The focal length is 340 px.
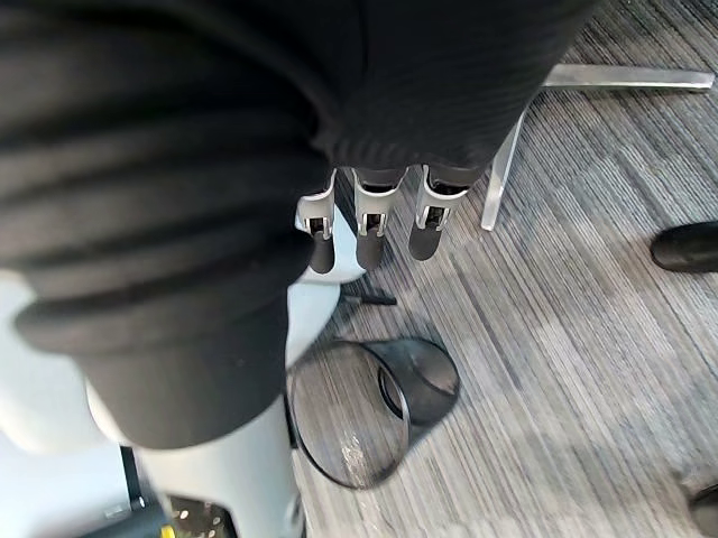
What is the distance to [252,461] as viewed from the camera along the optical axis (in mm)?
70

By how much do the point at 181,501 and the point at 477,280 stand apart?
626 millimetres

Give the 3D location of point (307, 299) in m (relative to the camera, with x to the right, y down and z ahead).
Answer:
(-0.067, 0.029, 0.555)

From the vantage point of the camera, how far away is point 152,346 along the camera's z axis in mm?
53

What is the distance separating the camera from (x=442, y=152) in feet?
0.259

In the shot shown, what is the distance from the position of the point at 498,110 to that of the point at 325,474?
22.95 inches

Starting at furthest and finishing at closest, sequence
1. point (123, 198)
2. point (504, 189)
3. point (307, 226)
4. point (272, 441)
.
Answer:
point (504, 189), point (307, 226), point (272, 441), point (123, 198)

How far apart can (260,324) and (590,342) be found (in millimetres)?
607

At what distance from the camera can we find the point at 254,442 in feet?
0.228

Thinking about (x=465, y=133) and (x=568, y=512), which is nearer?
(x=465, y=133)

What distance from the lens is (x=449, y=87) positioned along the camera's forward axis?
6.2 cm

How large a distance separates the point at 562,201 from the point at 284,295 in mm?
612

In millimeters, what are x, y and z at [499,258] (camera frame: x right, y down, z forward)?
(269, -42, 606)

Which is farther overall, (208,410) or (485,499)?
(485,499)

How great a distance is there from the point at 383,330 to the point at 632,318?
0.434 meters

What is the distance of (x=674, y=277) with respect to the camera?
46.4 centimetres

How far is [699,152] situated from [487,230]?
0.291 m

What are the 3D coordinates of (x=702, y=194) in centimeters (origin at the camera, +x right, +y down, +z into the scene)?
(47.5, -11.8, 44.6)

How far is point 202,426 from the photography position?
0.203ft

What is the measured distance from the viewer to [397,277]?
73.9 centimetres

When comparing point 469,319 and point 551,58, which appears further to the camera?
point 469,319

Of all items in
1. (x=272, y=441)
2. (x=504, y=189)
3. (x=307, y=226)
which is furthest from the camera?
(x=504, y=189)

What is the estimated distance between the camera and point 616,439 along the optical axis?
0.499 m
